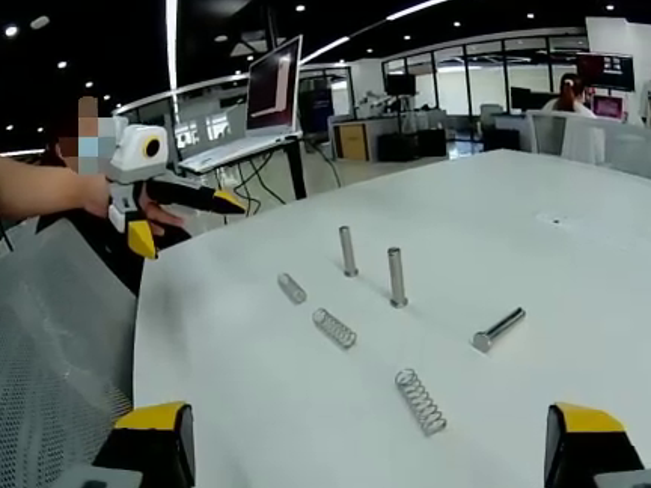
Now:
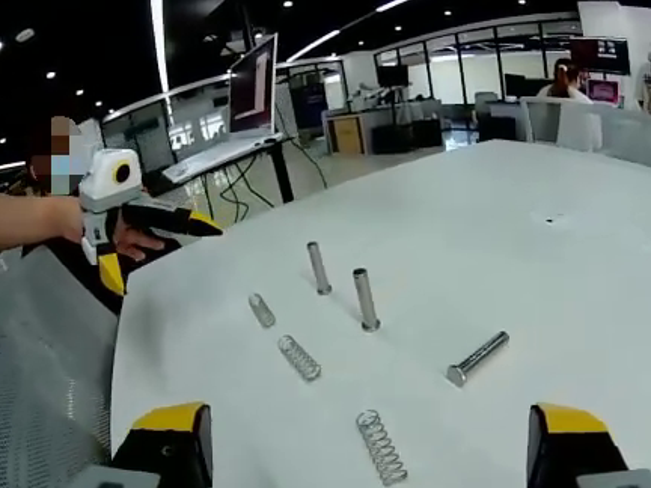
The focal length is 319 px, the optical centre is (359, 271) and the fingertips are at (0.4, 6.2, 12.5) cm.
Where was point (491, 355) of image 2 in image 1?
[511, 328]
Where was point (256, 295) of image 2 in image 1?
[285, 275]
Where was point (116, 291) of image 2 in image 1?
[146, 254]
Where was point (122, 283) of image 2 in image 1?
[153, 248]
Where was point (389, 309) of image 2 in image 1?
[415, 289]
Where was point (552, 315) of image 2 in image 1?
[561, 299]
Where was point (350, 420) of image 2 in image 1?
[388, 380]
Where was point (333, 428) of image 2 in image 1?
[370, 390]
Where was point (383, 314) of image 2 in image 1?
[409, 294]
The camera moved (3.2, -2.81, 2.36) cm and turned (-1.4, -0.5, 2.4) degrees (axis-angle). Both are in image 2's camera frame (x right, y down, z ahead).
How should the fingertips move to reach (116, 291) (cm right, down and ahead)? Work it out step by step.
In image 1: (146, 254)
Lens distortion: too large to triangulate
Estimated depth ≈ 23.9 cm
Right of the camera ≈ -23.1 cm
Down from the camera ≈ 1.9 cm
Offset = (right, down, depth) - fingertips = (-23.1, 1.9, 23.9) - (0.4, 6.2, 12.5) = (-23.5, -4.3, 11.4) cm
If I closed now, would that point be between the fingertips? no
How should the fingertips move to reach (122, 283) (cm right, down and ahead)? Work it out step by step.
In image 1: (153, 248)
Lens distortion: too large to triangulate
Estimated depth ≈ 24.4 cm
Right of the camera ≈ -22.7 cm
Down from the camera ≈ 1.2 cm
Offset = (right, down, depth) - fingertips = (-22.7, 1.2, 24.4) - (0.4, 6.2, 12.5) = (-23.1, -5.0, 11.9) cm
If I closed now, would that point be between the fingertips? no
